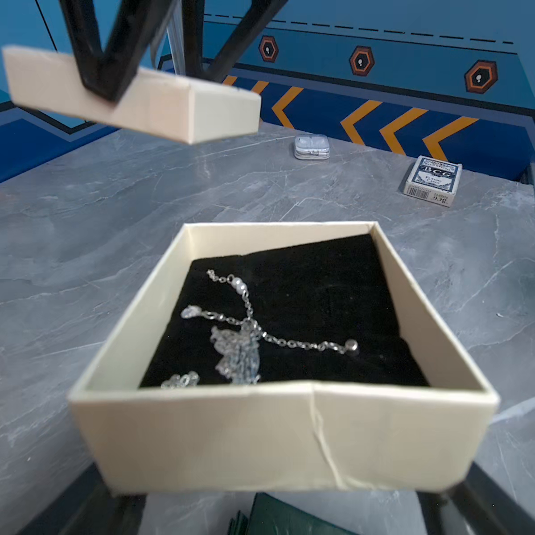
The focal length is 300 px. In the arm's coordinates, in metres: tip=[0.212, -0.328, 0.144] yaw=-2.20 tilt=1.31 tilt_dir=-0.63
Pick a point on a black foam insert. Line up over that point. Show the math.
Black foam insert: at (318, 286)
Where the gripper would land: (279, 507)
Gap right in the picture ≈ 0.013 m
Gap up in the picture ≈ 0.044 m
Picture right, in the arm's axes = (cos(yaw), sin(yaw)) = (cos(-2.20), sin(-2.20)) = (-0.589, -0.808)
Picture up, in the arm's axes = (-sin(yaw), cos(yaw)) = (0.808, -0.589)
Move = gap right × picture right + gap up × picture up = 0.013 × (-0.589, -0.808) + 0.044 × (0.808, -0.589) = (0.028, -0.036) m
New position = tip + move = (0.212, -0.328) + (0.028, -0.036) = (0.240, -0.364) m
Distance to move = √(0.028² + (-0.036)²) = 0.046 m
Already lined up (within 0.02 m)? 0.046 ≥ 0.02, so no
